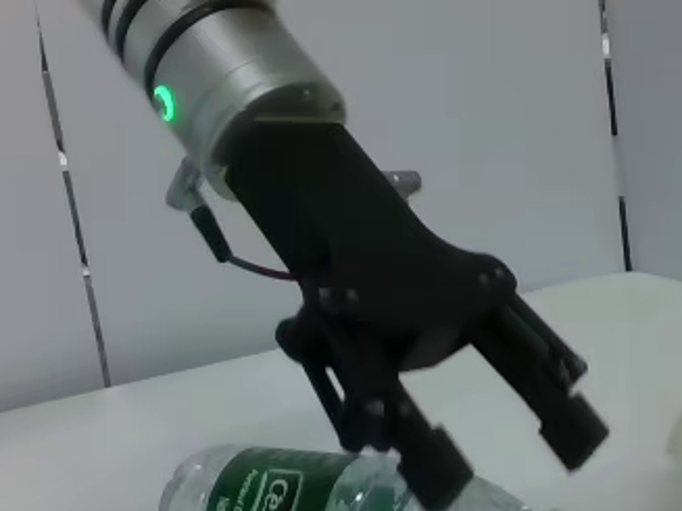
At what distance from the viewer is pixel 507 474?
1.951ft

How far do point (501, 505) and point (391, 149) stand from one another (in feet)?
1.620

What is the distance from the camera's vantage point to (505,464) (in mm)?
611

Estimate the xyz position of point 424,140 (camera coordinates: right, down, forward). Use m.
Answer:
(0.061, -0.083, 0.917)

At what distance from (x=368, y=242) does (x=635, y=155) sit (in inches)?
22.76

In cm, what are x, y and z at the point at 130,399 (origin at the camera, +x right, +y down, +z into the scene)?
(-13.6, 9.3, 82.4)

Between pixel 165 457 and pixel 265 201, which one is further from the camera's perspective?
pixel 165 457

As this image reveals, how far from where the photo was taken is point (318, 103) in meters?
0.435

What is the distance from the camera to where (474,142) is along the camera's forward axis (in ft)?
3.040

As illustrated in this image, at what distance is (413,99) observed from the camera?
35.81 inches

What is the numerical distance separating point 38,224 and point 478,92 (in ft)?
1.061

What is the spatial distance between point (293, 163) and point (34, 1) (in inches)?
18.70

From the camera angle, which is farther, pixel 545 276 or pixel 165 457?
pixel 545 276

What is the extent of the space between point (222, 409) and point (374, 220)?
0.386m

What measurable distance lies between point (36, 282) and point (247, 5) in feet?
1.508

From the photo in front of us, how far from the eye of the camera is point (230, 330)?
903mm

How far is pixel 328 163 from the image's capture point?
1.370 ft

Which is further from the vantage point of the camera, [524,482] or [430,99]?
[430,99]

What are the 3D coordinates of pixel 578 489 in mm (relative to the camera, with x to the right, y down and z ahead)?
(108, 106, 565)

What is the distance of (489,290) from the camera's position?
0.403 meters

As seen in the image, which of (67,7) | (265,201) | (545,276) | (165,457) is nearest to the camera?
(265,201)

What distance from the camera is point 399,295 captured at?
0.391 metres

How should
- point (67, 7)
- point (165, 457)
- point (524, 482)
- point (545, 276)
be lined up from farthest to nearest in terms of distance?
1. point (545, 276)
2. point (67, 7)
3. point (165, 457)
4. point (524, 482)
